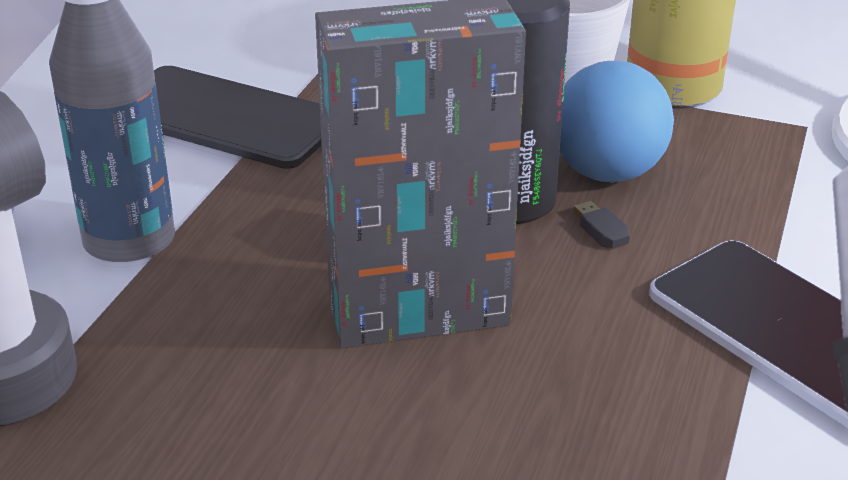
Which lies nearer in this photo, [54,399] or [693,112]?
[54,399]

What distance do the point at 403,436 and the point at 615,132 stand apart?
0.24 metres

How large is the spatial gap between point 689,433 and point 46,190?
16.25 inches

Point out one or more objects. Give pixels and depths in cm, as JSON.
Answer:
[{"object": "ball", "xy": [614, 121], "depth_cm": 74.5}, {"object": "phone", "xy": [237, 117], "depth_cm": 84.1}]

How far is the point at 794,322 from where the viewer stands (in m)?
0.67

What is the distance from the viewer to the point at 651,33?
33.18 inches

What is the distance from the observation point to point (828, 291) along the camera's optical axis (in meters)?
0.71

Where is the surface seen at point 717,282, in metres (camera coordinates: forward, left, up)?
(0.698, -0.157, -0.023)

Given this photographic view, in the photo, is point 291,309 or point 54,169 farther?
point 54,169

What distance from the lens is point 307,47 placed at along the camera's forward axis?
94.4 cm

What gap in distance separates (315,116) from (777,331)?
33.3 cm

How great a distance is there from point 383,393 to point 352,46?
0.17 metres

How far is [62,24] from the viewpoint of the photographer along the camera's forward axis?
26.01 inches

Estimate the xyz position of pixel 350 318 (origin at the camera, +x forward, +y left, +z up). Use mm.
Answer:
(654, 37, -40)

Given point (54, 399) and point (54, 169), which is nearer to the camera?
point (54, 399)

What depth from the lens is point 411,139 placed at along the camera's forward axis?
602mm

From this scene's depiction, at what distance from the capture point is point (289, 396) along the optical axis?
635 mm

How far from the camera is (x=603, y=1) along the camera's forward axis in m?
0.85
